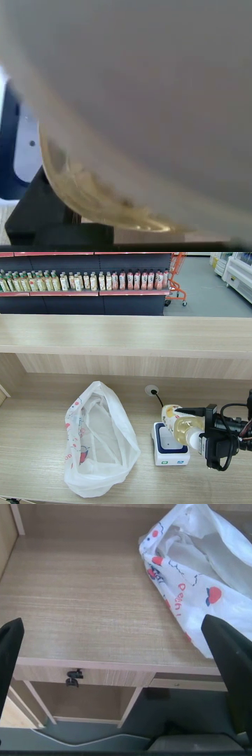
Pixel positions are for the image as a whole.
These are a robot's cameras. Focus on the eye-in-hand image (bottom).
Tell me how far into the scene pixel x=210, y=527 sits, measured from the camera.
0.501 metres
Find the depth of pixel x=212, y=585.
0.345 metres
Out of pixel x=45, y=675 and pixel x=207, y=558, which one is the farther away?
Pixel x=207, y=558
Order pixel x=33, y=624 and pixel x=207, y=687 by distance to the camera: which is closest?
Pixel x=33, y=624
